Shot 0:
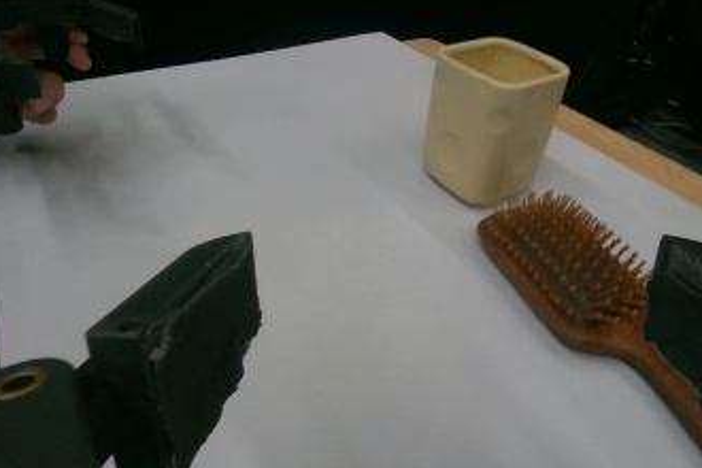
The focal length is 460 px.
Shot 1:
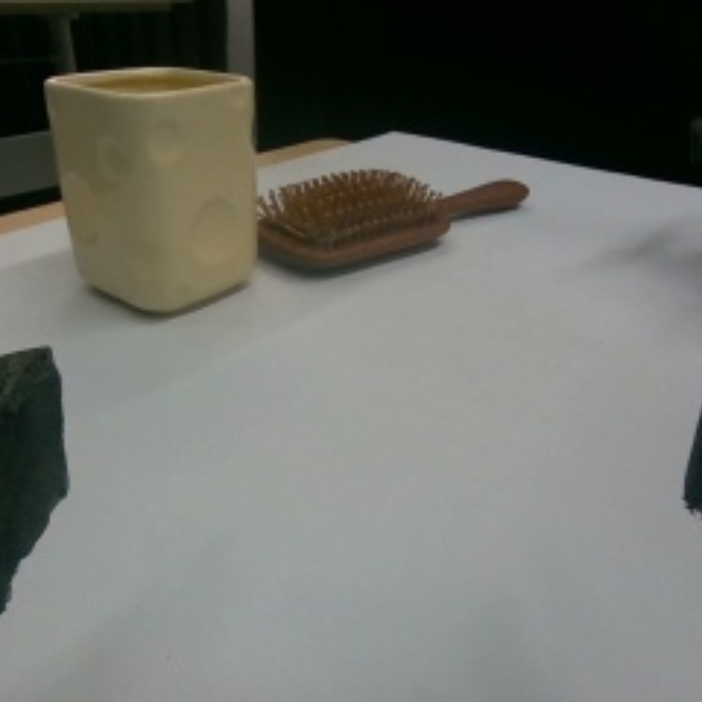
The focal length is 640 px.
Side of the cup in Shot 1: left.
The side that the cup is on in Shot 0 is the right.
